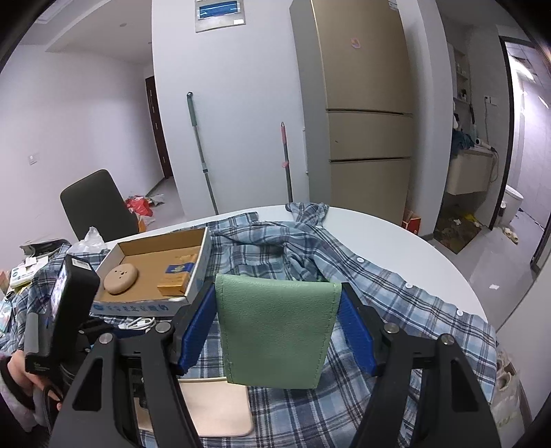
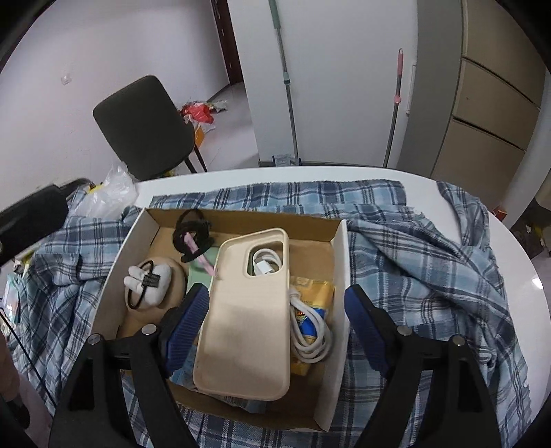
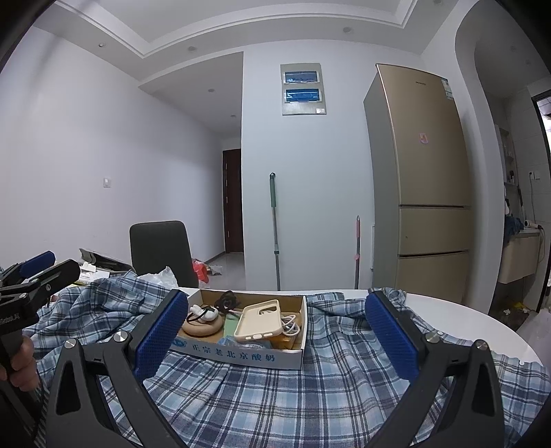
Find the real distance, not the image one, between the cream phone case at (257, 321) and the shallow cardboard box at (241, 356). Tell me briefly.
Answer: approx 0.086 m
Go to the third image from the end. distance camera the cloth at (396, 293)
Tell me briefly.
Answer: 0.264 m or so.
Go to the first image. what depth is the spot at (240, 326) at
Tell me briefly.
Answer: Somewhere near 0.114 m.
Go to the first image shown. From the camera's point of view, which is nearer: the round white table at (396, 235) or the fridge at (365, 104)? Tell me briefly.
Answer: The round white table sits closer.
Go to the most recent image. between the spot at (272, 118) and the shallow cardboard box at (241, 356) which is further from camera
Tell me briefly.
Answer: Looks like the spot at (272, 118).
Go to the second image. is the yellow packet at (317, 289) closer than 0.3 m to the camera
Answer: yes
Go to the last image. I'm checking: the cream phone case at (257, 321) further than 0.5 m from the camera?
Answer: no
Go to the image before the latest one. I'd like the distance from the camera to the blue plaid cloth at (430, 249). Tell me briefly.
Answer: It's roughly 0.160 m from the lens.
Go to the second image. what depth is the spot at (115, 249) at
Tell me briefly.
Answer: It's roughly 0.231 m from the lens.
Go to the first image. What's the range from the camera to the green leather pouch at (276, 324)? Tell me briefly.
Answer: 0.113 m from the camera.
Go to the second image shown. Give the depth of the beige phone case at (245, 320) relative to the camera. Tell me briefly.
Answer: Close to 0.152 m.
